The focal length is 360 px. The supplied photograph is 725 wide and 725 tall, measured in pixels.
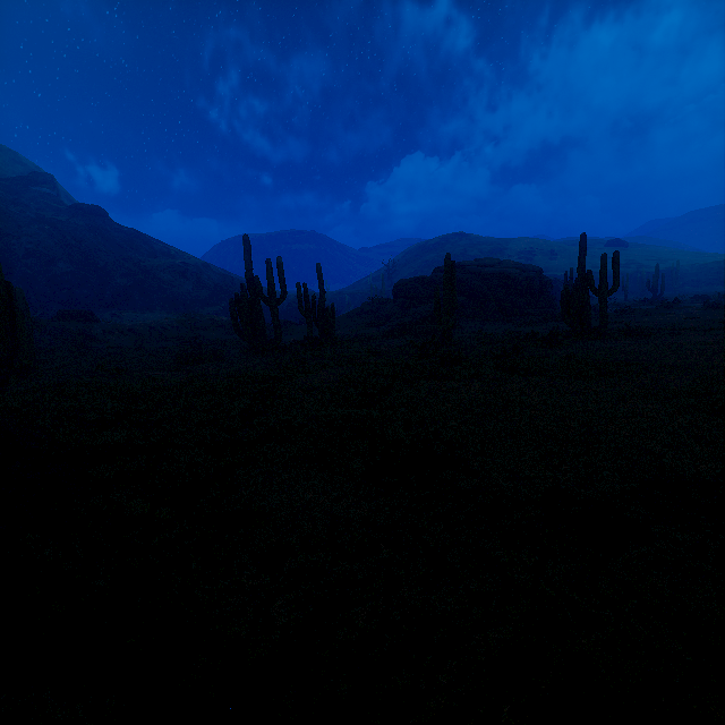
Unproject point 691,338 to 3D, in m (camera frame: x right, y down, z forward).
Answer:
(10.62, -0.79, 11.70)

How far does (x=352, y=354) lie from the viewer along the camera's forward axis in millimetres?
12742

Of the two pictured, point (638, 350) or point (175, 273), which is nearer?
point (638, 350)

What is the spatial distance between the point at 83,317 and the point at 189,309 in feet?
47.1

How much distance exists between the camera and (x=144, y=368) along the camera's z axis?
14.0m

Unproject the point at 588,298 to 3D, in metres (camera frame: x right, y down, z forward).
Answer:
(8.63, -2.44, 13.84)

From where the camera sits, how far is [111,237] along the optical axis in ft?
157

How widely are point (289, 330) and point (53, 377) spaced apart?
1721cm

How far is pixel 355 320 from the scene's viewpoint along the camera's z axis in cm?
2878

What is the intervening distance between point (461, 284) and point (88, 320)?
27.3m

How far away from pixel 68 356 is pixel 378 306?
805 inches

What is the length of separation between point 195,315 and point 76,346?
10589 millimetres

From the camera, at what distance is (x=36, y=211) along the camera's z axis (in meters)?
46.0

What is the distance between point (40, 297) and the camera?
34031mm

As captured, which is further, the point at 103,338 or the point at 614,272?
the point at 103,338

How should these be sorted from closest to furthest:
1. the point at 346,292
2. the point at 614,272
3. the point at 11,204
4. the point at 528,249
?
1. the point at 614,272
2. the point at 11,204
3. the point at 346,292
4. the point at 528,249

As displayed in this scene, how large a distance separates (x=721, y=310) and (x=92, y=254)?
185ft

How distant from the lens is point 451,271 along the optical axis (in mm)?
14312

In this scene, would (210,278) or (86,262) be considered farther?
(210,278)

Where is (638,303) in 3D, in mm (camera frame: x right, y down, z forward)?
(24255, -5229, 31875)

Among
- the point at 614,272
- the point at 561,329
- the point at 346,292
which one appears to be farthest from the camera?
the point at 346,292

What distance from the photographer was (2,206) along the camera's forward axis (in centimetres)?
4147

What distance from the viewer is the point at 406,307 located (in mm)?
26781
